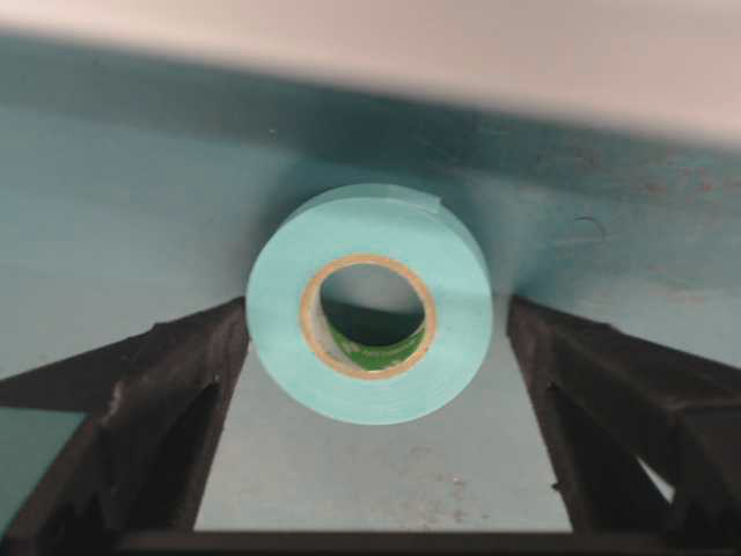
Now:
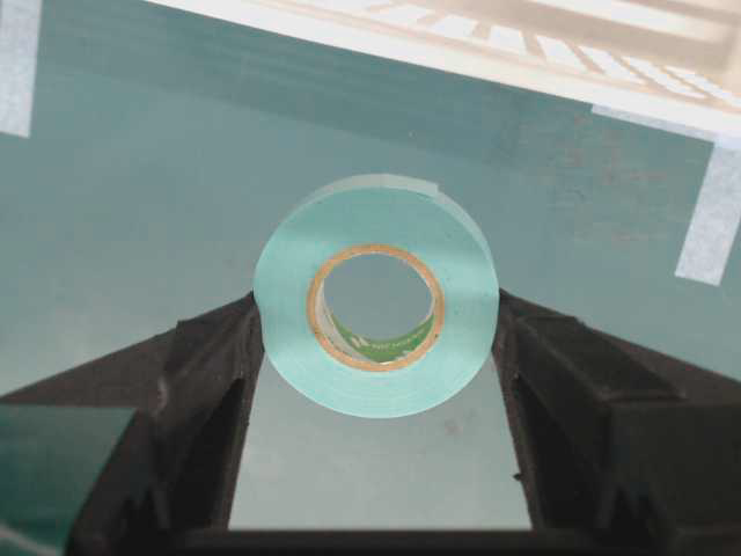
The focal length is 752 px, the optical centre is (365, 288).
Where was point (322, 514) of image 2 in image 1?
out of view
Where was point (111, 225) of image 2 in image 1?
out of view
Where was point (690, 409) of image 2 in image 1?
on the gripper
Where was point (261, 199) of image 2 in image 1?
[26, 261]
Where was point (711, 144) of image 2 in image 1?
out of view
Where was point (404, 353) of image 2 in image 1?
moved
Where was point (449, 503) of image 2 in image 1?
out of view
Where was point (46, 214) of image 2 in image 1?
out of view
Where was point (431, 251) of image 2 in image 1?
moved
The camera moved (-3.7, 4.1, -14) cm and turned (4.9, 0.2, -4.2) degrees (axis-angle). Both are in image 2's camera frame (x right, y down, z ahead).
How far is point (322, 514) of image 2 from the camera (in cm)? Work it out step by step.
Same point in image 1: out of view, so can't triangulate
Estimated depth ≈ 36.3 cm
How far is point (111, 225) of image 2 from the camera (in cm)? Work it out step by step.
Same point in image 1: out of view, so can't triangulate
Estimated depth ≈ 33.2 cm
